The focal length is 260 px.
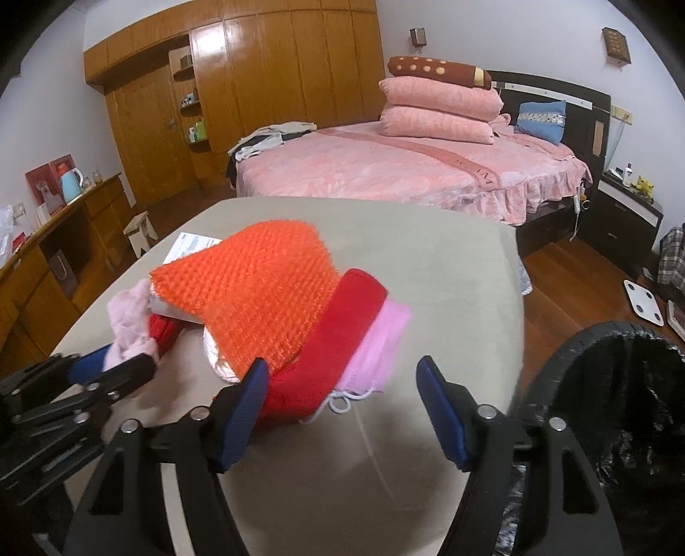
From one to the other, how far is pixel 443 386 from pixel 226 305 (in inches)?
5.78

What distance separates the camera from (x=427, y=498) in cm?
11.0

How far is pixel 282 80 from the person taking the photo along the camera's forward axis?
7.324 ft

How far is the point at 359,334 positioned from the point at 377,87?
373.7 centimetres

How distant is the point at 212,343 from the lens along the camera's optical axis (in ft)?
0.555

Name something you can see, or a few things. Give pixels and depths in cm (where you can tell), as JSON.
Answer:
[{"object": "small stool", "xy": [141, 233], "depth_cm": 152.2}, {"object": "wooden sideboard", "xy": [52, 265]}, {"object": "black bag", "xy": [621, 406]}, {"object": "pink mask", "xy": [377, 342], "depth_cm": 18.0}, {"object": "pink bed", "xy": [407, 171], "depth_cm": 69.5}]

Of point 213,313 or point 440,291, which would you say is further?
point 440,291

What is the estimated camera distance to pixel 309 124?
1695 mm

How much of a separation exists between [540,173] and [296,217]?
42.30 inches

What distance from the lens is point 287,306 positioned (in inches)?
7.27

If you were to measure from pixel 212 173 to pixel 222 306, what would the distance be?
327.4cm

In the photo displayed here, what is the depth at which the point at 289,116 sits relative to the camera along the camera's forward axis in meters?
2.550

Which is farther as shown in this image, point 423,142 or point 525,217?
point 423,142

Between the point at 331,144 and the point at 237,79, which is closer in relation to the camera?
the point at 331,144

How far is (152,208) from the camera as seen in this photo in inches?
107.10

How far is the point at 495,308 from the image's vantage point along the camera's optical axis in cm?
21.4

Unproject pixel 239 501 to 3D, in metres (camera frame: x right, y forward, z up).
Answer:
(-0.065, 0.115, -0.130)

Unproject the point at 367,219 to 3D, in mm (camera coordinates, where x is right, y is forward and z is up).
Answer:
(35, 365, 103)
